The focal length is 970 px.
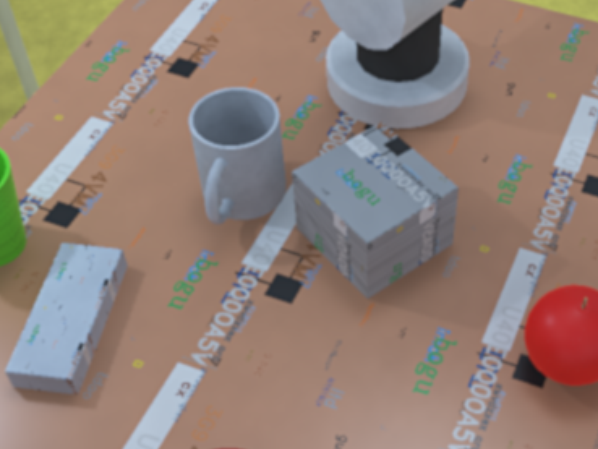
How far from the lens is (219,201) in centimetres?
83.5

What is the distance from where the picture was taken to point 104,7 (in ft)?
7.31

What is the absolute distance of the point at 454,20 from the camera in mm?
1014

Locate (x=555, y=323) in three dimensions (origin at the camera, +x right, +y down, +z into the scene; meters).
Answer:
(0.183, 0.071, 0.677)

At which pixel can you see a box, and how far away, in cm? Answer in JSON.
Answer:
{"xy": [375, 208], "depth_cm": 75.0}

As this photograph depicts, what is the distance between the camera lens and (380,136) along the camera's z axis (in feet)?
2.63

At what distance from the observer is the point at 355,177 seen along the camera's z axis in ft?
2.54

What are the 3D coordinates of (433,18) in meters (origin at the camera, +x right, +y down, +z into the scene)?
(0.120, -0.182, 0.860)

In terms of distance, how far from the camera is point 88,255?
79.9cm

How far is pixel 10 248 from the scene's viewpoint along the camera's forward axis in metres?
0.82

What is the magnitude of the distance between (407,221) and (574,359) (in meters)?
0.17

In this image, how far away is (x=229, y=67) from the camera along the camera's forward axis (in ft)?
3.21
